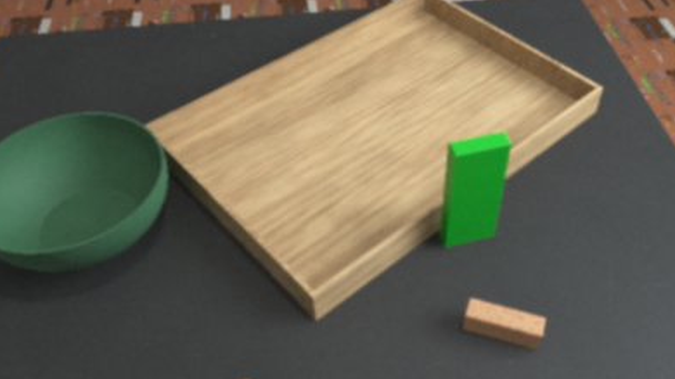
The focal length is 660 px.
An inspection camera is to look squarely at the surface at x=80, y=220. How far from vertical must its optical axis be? 0 deg
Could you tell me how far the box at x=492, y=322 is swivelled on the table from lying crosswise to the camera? 21 deg
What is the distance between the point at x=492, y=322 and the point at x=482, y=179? 10 centimeters
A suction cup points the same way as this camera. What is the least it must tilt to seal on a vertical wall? 47 deg
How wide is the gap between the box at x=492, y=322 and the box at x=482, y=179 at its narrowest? 6 centimeters
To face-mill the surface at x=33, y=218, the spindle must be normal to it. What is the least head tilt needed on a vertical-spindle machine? 36 deg
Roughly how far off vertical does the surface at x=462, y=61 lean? 90 deg
